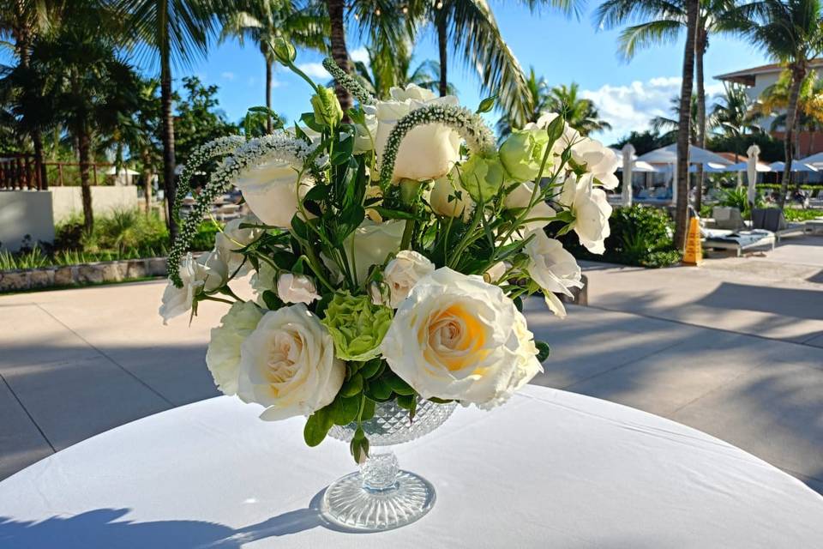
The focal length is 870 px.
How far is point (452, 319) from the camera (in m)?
0.582
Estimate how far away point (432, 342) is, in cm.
57.9
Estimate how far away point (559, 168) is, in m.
0.692
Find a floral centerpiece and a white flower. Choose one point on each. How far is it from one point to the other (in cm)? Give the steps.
Floral centerpiece: at (387, 268), depth ~ 62.3 cm
White flower: at (461, 340), depth ~ 58.0 cm
Offset in the image plane ~ 7.1 cm
Depth offset = 62.3 - 58.0 = 4.3 cm
Total distance = sqrt(offset in the image plane**2 + depth offset**2) = sqrt(7.1**2 + 4.3**2) = 8.3 cm
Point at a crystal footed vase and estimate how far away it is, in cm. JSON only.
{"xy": [383, 472], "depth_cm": 78.4}
